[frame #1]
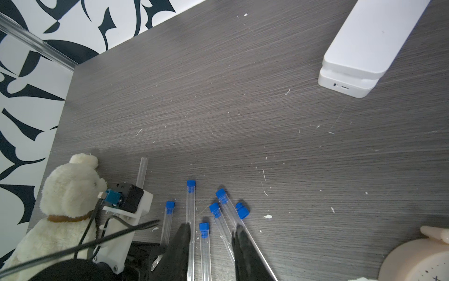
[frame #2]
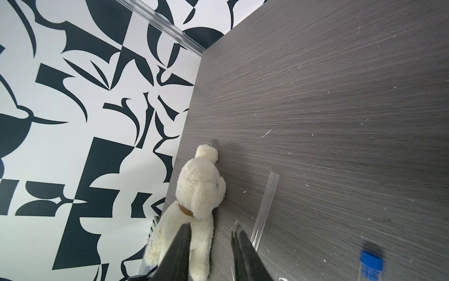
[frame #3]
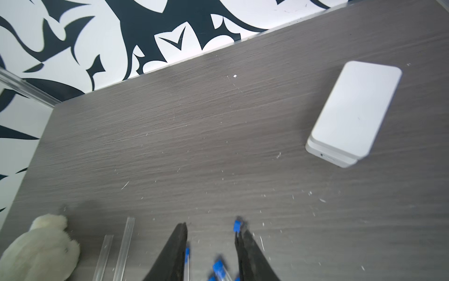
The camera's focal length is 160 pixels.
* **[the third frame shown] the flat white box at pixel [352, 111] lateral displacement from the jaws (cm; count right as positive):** 19
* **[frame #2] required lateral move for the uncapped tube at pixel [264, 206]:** right
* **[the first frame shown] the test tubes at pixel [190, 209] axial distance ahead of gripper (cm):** 14
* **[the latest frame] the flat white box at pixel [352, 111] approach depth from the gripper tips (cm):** 15
